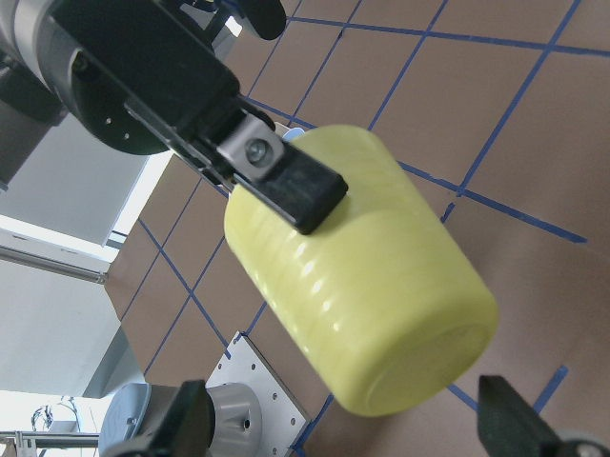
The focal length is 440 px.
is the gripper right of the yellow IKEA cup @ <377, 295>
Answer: no
